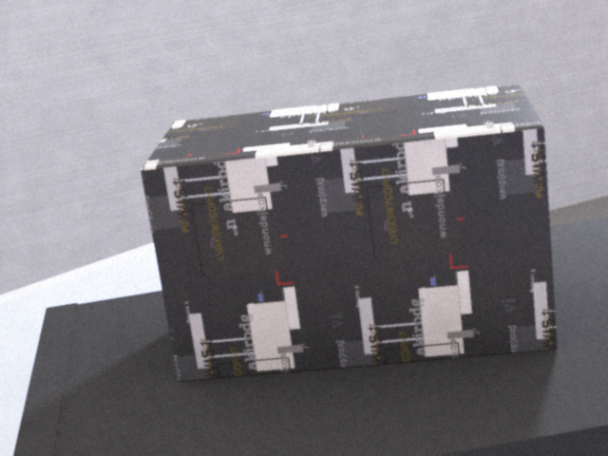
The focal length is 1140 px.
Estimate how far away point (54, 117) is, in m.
3.229
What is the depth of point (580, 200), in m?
3.966
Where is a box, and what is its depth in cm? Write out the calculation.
Location: (354, 234)
Endpoints: (155, 249), (549, 215)
Apparent size = sqrt((549 - 155)^2 + (249 - 215)^2) = 395 px
Actual size: about 12.5 cm
Distance = focal length * actual size / apparent size = 1140 * 12.5 / 395 = 36.1 cm
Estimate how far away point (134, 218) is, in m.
3.392
